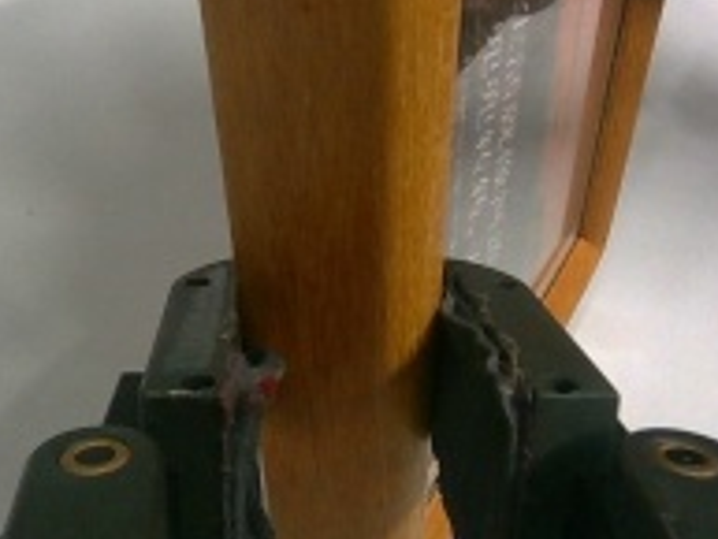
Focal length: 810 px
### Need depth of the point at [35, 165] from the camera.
17.0 cm

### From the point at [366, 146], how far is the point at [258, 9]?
1.5 cm

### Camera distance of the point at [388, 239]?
7.8 cm

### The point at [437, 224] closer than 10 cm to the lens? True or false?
true

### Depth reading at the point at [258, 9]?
7.1 cm

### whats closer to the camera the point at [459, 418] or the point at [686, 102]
the point at [459, 418]

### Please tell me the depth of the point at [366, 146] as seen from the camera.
7.4 cm

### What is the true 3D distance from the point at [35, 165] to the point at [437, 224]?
11.8 cm

